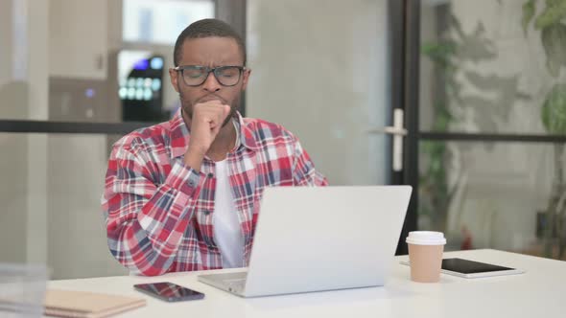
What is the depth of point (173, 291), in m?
2.251
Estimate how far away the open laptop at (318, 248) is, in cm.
225.4
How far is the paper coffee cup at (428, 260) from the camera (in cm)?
239.6
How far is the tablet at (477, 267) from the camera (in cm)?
248.4
